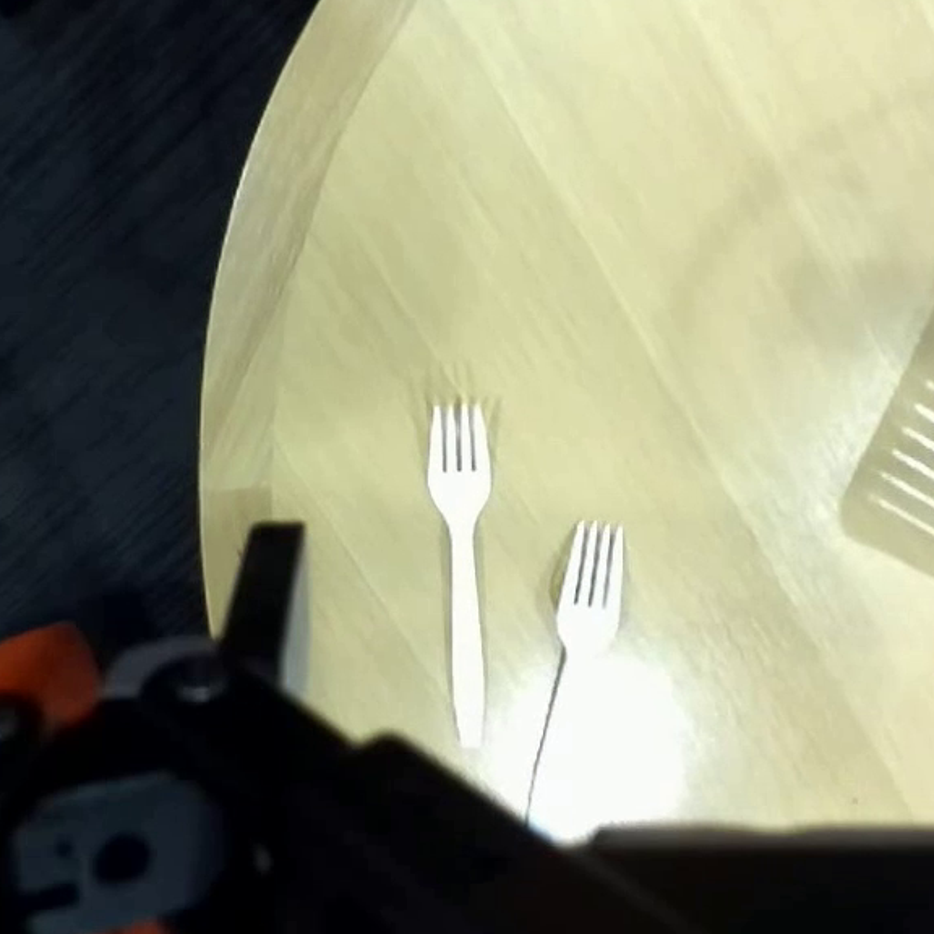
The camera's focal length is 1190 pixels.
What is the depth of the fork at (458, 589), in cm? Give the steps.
Physical size ≈ 15.3 cm
Edges: (458, 404), (458, 740)
Size in pixels = 740 - 404 = 336 px
Depth = focal length · physical size / size in pixels = 1190 · 15.3 / 336 = 54.2 cm
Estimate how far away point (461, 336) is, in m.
0.485
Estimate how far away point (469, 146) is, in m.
0.466
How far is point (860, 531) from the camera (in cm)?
50.6
